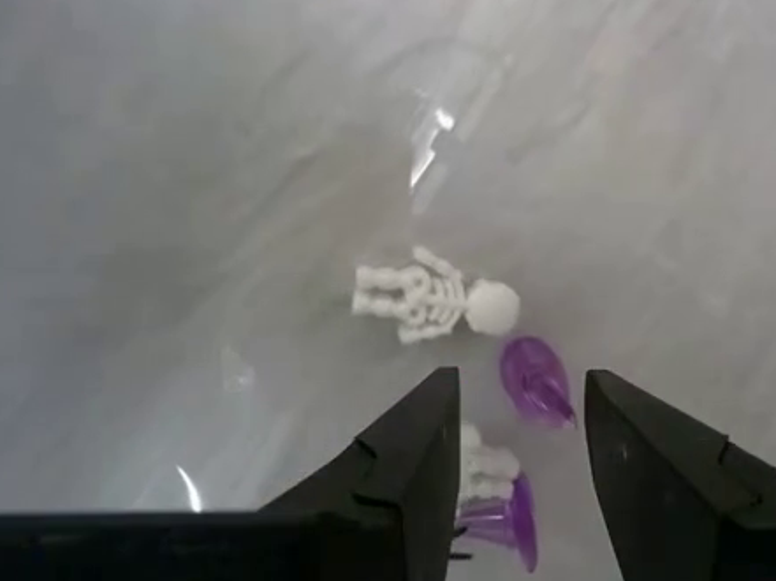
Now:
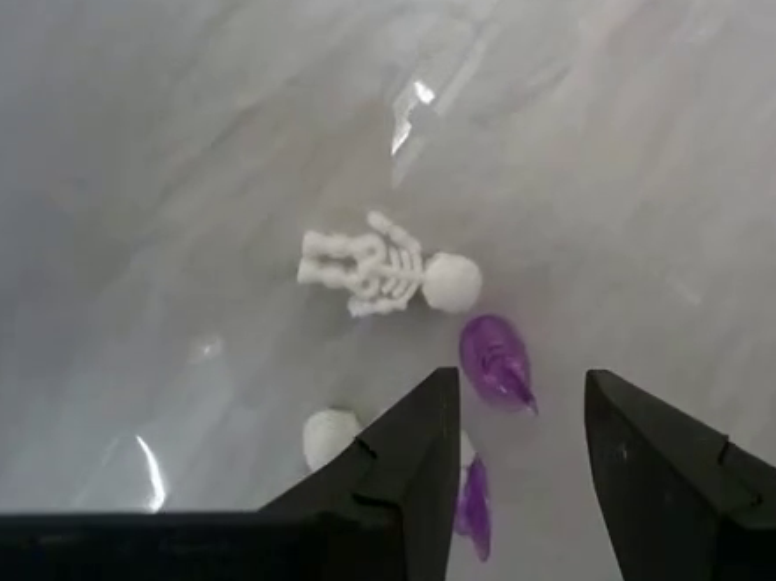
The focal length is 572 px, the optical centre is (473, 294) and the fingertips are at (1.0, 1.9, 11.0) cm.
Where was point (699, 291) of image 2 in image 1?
[728, 305]
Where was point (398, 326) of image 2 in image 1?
[444, 350]
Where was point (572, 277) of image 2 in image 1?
[606, 297]
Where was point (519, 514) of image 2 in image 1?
[565, 528]
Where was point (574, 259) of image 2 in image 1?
[608, 280]
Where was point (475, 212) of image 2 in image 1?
[512, 240]
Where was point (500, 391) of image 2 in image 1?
[541, 408]
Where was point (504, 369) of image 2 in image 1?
[543, 387]
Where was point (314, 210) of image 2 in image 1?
[365, 247]
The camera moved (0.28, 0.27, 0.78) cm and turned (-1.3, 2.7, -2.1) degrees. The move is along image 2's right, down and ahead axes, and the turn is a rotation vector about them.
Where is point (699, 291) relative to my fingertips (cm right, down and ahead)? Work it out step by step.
In image 1: (728, 305)
Lens distortion: small
With the camera's turn undone = (728, 305) rotated by (1.3, -2.7, 2.1) degrees = (696, 301)
Shift in y = 301 − 291 = 10 px
Pixels from centre = 301 − 294 = 7 px
Depth = (focal length × move down − pixels from centre × move ahead) / shift = (572 × 0.27 − 7 × 0.78) / 10 = (154.44 − 5.46) / 10 = 148.98 / 10 = 14.9 cm
Right of the camera = (x − centre x) × depth / focal length = (699 − 473) × 14.9 / 572 = 5.9 cm
Down from the camera = (y − centre y) × depth / focal length = (291 − 294) × 14.9 / 572 = -0.1 cm
Offset = (right, down, depth) − fingertips = (5.9, -0.1, 14.9) − (1.0, 1.9, 11.0) = (4.9, -2.0, 3.9) cm
Between the fingers? no
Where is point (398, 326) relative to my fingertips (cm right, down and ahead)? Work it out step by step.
In image 1: (444, 350)
Lens distortion: small
With the camera's turn undone = (444, 350) rotated by (1.3, -2.7, 2.1) degrees = (415, 336)
Shift in x = 415 − 398 = 17 px
Pixels from centre = 415 − 473 = -58 px
Depth = (focal length × move right − pixels from centre × move ahead) / shift = (572 × 0.28 − (-58) × 0.78) / 17 = (160.16 − (-45.24)) / 17 = 205.4 / 17 = 12.1 cm
Right of the camera = (x − centre x) × depth / focal length = (398 − 473) × 12.1 / 572 = -1.6 cm
Down from the camera = (y − centre y) × depth / focal length = (326 − 294) × 12.1 / 572 = 0.7 cm
Offset = (right, down, depth) − fingertips = (-1.6, 0.7, 12.1) − (1.0, 1.9, 11.0) = (-2.6, -1.2, 1.1) cm
Between the fingers? maybe
